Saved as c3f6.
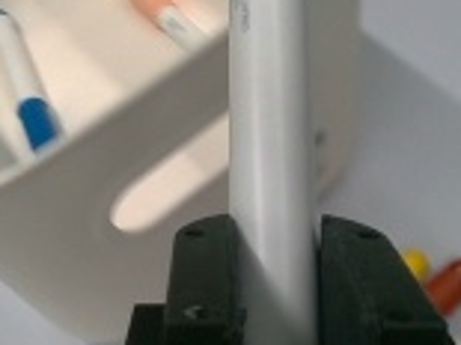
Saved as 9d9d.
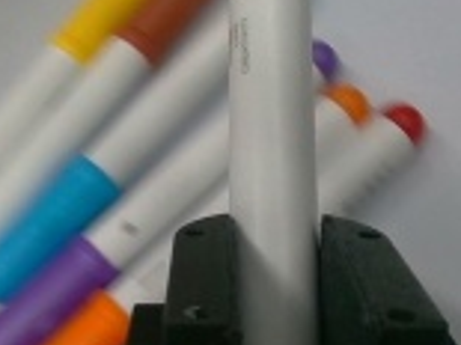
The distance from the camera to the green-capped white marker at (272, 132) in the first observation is 0.115 m.
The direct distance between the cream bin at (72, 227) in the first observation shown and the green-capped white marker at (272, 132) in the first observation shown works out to 0.103 m.
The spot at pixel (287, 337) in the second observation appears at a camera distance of 0.089 m.
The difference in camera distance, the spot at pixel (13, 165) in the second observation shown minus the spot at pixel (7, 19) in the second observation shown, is -0.042 m.
